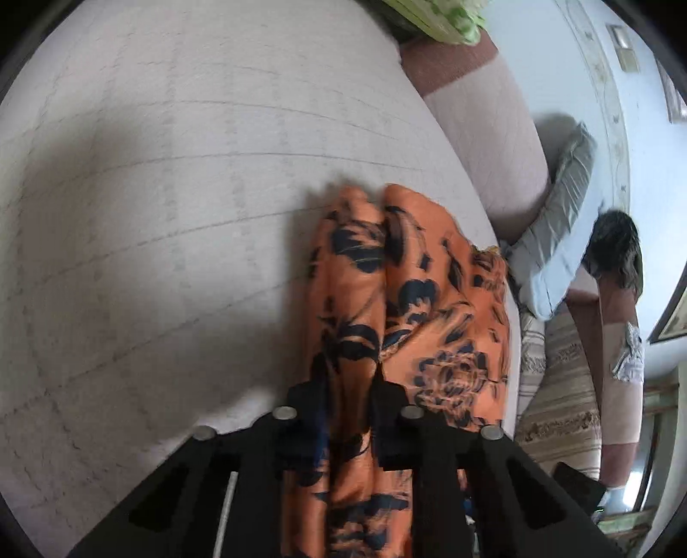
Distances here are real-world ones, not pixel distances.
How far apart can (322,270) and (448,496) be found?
10.9cm

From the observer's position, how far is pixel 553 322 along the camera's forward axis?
26.60 inches

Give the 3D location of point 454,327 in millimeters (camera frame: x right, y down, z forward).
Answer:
(72, 23, 159)

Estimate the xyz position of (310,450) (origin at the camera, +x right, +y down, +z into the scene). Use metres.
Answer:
(-0.010, 0.048, 0.069)

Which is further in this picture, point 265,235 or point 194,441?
point 265,235

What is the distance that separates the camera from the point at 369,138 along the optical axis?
20.7cm

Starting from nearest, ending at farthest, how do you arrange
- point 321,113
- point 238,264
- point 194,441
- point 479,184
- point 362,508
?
point 194,441 < point 362,508 < point 238,264 < point 321,113 < point 479,184

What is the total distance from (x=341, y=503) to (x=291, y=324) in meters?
0.10

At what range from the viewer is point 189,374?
96 mm

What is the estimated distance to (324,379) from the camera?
0.336ft

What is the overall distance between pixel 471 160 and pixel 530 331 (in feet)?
1.76

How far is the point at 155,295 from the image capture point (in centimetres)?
9.1

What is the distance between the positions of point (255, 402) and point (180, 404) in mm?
38

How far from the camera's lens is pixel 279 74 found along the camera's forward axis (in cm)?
14.5

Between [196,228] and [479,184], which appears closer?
[196,228]

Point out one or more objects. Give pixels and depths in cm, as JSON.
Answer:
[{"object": "striped blanket", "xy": [558, 386], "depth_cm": 57.5}, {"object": "pale quilted bed", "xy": [171, 214], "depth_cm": 9.8}, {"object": "grey pillow", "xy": [554, 231], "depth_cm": 46.4}, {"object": "pink bolster", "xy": [481, 116], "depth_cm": 35.9}]

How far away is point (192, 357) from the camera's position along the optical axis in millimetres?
99

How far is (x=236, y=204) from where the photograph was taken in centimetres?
12.4
